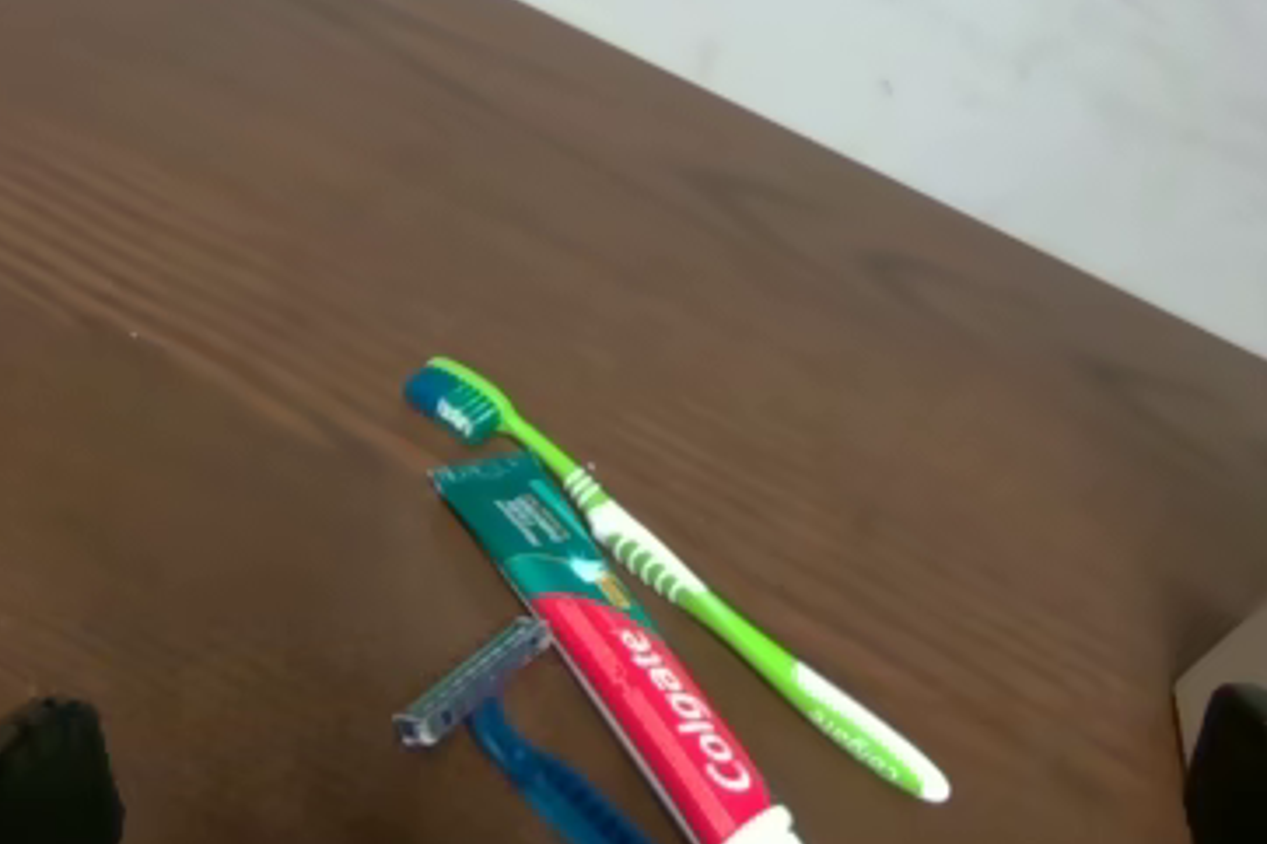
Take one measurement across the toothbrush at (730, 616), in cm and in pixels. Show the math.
Physical size ≈ 18.3 cm
Opposite edges: (422, 370), (947, 789)
Size in pixels = √((947 − 422)² + (789 − 370)²) = 672 px
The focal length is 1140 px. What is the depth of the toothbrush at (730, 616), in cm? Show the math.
Depth = focal length × physical size / size in pixels = 1140 × 18.3 / 672 = 31.0 cm
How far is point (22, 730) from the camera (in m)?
0.088
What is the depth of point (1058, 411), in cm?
47.7
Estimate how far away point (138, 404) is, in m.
0.298
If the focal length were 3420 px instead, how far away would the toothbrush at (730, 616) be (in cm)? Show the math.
Depth = focal length × physical size / size in pixels = 3420 × 18.3 / 672 = 93.1 cm
